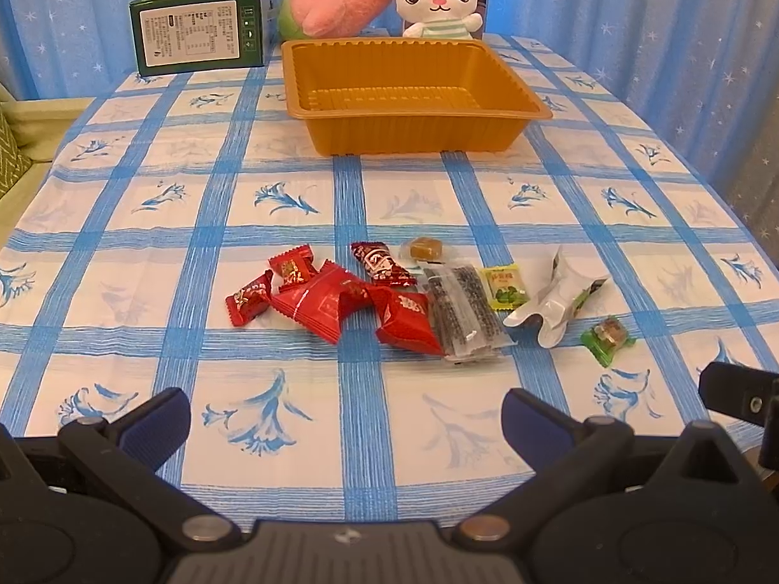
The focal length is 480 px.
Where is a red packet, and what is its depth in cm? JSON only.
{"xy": [249, 301], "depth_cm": 31.7}
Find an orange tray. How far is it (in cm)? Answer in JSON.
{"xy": [361, 94], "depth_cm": 57.7}
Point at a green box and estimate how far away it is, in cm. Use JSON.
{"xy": [199, 22], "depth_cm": 60.5}
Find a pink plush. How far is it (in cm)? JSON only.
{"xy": [322, 5], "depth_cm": 64.8}
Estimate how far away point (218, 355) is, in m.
0.30
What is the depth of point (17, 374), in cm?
27.6
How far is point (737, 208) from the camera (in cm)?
101.3
